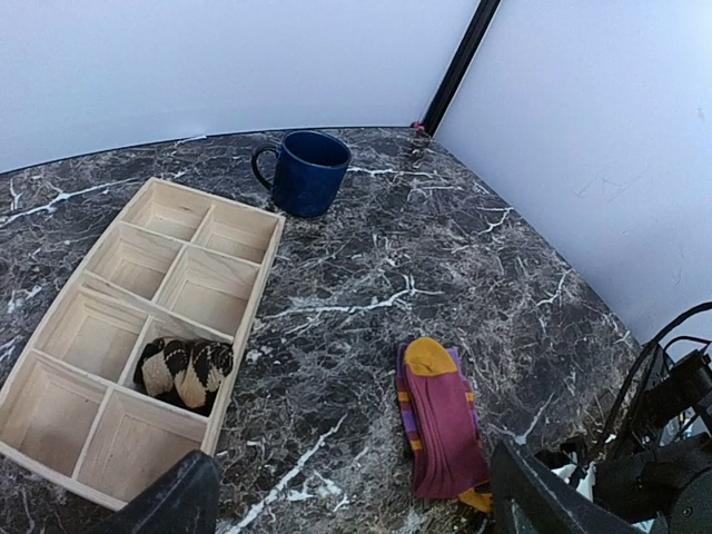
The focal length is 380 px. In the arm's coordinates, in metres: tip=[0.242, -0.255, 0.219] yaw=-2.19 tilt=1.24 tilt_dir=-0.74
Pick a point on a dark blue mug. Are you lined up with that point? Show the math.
Dark blue mug: at (305, 194)
Spot straight below the gripper: below the picture
Error right in the picture: about -0.001 m
Error up in the picture: about 0.362 m
Picture right, in the arm's axes = (cos(yaw), sin(yaw)) = (cos(-2.19), sin(-2.19)) = (-0.580, -0.814)
Picture up, in the arm's axes = (-sin(yaw), cos(yaw)) = (0.814, -0.580)
Move = error right * picture right + error up * picture up = -0.001 * (-0.580, -0.814) + 0.362 * (0.814, -0.580) = (0.295, -0.209) m
Goal = tip + move = (0.242, -0.255) + (0.295, -0.209) = (0.537, -0.464) m
Distance to move = sqrt(0.295^2 + (-0.209)^2) = 0.362 m
Lined up (within 0.02 m)? 0.362 >= 0.02, so no
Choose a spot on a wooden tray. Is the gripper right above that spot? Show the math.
Wooden tray: at (179, 267)
Spot straight below the gripper: below the picture
Error right in the picture: about -0.107 m
Error up in the picture: about 0.206 m
Picture right, in the arm's axes = (cos(yaw), sin(yaw)) = (cos(-2.19), sin(-2.19)) = (-0.580, -0.814)
Picture up, in the arm's axes = (-sin(yaw), cos(yaw)) = (0.814, -0.580)
Move = error right * picture right + error up * picture up = -0.107 * (-0.580, -0.814) + 0.206 * (0.814, -0.580) = (0.230, -0.032) m
Goal = tip + move = (0.242, -0.255) + (0.230, -0.032) = (0.472, -0.287) m
Distance to move = sqrt(0.230^2 + (-0.032)^2) = 0.232 m
Lined up (within 0.02 m)? 0.232 >= 0.02, so no
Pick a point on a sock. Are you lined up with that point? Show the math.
Sock: at (436, 397)
Spot straight below the gripper: below the picture
Error right in the picture: about 0.152 m
Error up in the picture: about 0.134 m
Picture right, in the arm's axes = (cos(yaw), sin(yaw)) = (cos(-2.19), sin(-2.19)) = (-0.580, -0.814)
Picture up, in the arm's axes = (-sin(yaw), cos(yaw)) = (0.814, -0.580)
Move = error right * picture right + error up * picture up = 0.152 * (-0.580, -0.814) + 0.134 * (0.814, -0.580) = (0.021, -0.201) m
Goal = tip + move = (0.242, -0.255) + (0.021, -0.201) = (0.263, -0.456) m
Distance to move = sqrt(0.021^2 + (-0.201)^2) = 0.202 m
Lined up (within 0.02 m)? 0.202 >= 0.02, so no
